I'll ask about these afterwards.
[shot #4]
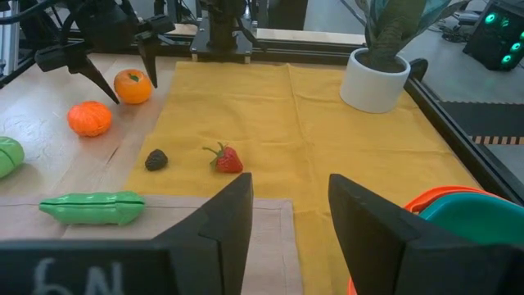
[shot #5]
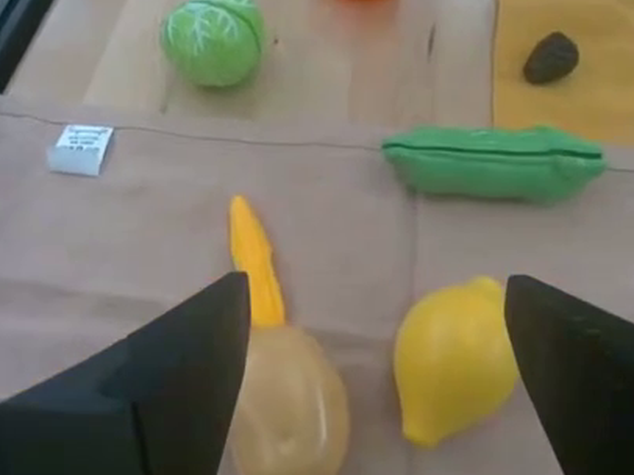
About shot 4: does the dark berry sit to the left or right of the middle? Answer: left
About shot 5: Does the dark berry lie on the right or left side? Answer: right
